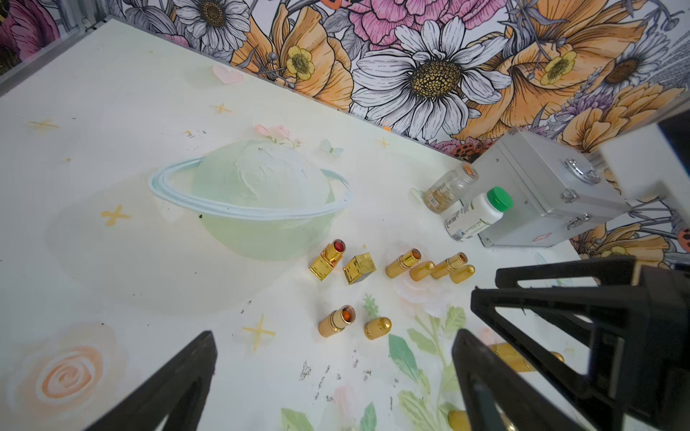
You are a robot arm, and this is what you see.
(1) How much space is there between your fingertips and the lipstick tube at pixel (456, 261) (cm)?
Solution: 31
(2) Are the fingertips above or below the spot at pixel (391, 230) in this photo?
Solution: below
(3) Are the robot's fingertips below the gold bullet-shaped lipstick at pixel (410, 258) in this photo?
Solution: yes
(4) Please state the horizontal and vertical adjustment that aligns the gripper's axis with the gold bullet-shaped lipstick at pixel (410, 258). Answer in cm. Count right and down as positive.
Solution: 10, 11
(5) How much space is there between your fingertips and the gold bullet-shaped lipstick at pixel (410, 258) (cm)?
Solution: 24
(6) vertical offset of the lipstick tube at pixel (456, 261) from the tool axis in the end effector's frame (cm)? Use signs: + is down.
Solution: 14
